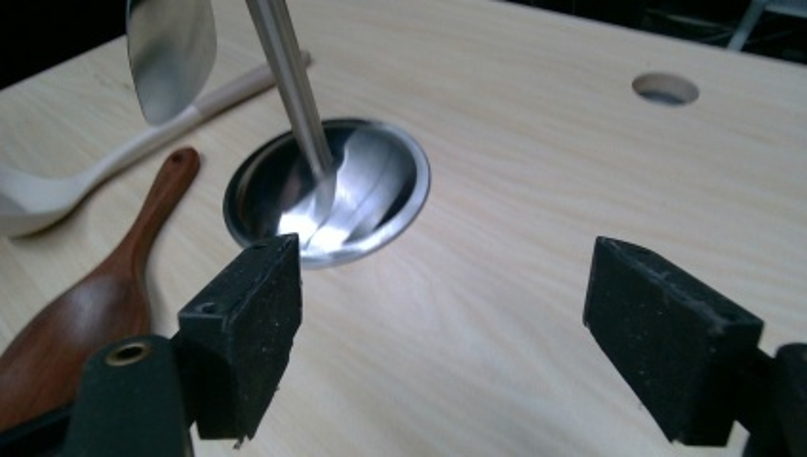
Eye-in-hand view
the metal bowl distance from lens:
28.7 centimetres.
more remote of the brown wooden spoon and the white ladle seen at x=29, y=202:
The white ladle.
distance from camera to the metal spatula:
20.9 centimetres.
